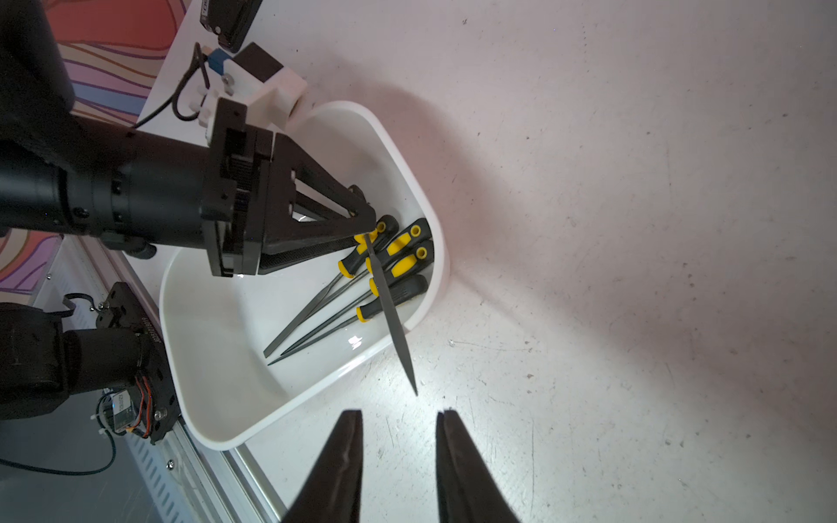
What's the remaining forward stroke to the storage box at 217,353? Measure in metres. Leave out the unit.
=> 0.139
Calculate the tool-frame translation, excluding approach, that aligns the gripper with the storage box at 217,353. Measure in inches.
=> 6.7 left, then 4.0 down
